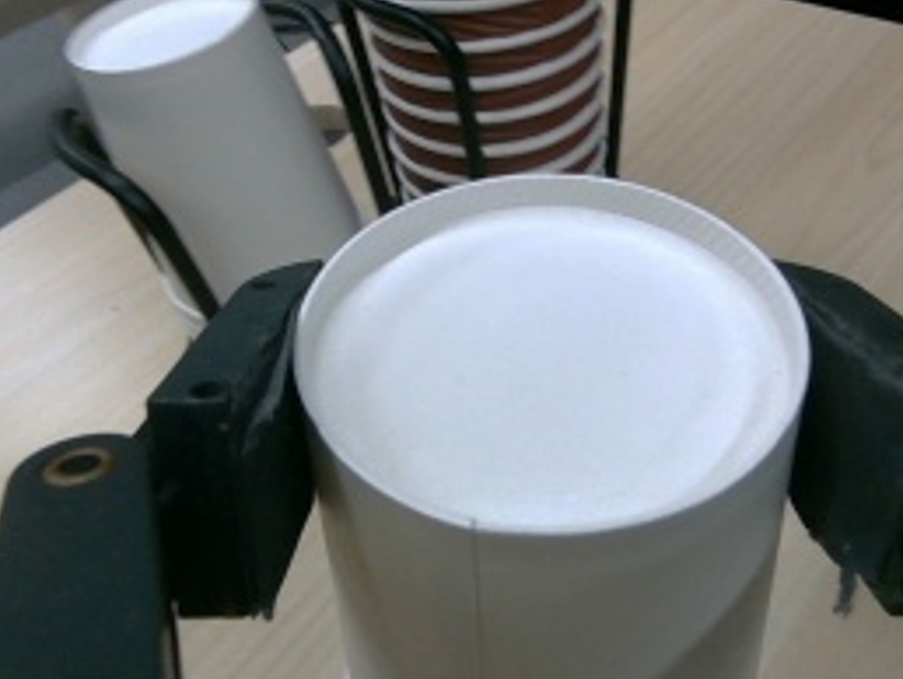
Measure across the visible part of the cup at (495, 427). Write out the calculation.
Real size ≈ 4.8 cm
Edge pixels: (313, 427), (796, 427)
Size in pixels = 796 − 313 = 483 px
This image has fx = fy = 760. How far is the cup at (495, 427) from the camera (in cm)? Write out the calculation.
Distance = focal length × real size / size in pixels = 760 × 4.8 / 483 = 7.6 cm
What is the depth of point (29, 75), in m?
1.936
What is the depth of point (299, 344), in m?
0.085
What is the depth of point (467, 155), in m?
0.262
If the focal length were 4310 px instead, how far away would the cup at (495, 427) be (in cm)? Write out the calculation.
Distance = focal length × real size / size in pixels = 4310 × 4.8 / 483 = 42.8 cm
